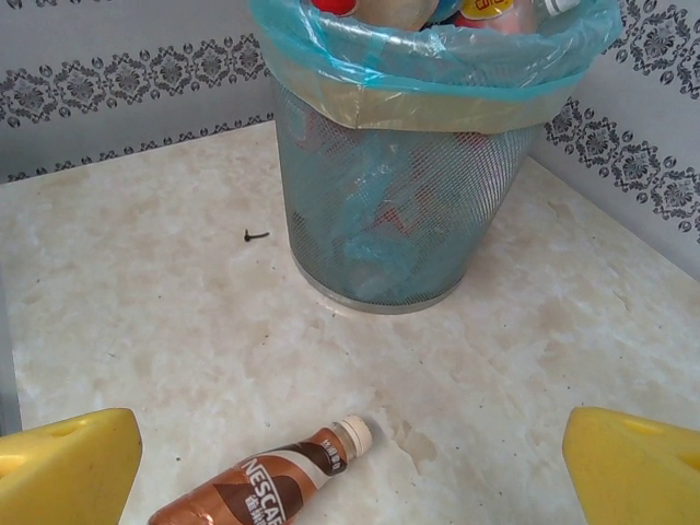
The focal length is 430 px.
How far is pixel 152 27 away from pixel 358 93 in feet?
1.531

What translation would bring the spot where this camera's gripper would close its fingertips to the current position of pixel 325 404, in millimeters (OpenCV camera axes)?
(-23, 87, 291)

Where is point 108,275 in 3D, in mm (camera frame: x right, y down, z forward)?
(-257, 8, 455)

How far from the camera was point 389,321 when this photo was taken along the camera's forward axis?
1.470ft

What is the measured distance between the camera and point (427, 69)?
232 millimetres

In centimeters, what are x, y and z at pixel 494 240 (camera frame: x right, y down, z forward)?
(18.2, -3.4, 54.0)

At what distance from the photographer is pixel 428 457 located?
36.1cm

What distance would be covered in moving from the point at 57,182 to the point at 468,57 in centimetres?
53.8

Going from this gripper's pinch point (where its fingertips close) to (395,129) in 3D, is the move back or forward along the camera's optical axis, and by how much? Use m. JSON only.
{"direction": "forward", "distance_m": 0.183}

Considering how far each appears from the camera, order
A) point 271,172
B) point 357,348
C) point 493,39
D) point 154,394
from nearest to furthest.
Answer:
1. point 493,39
2. point 154,394
3. point 357,348
4. point 271,172

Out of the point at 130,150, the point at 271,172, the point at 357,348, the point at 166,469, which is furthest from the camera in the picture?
the point at 130,150

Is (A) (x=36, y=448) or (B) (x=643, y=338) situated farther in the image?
(B) (x=643, y=338)

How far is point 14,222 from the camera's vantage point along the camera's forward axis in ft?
1.613

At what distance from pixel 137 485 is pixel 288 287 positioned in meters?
0.223

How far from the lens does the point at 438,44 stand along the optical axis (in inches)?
8.74

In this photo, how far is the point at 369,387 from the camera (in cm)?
39.8

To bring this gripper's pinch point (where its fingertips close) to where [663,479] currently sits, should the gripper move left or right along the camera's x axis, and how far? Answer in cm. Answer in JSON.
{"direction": "right", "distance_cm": 4.8}

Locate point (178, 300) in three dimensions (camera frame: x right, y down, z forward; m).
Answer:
(-0.177, 0.034, 0.442)

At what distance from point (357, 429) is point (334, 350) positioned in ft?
0.311

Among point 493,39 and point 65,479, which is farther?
point 493,39

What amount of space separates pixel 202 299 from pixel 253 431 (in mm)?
152

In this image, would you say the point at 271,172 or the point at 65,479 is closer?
the point at 65,479

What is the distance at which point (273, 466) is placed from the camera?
0.974 feet

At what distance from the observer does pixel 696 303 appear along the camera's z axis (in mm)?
499

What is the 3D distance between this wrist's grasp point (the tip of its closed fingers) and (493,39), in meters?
0.217

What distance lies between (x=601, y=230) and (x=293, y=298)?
0.419 meters

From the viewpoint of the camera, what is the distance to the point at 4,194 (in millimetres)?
520
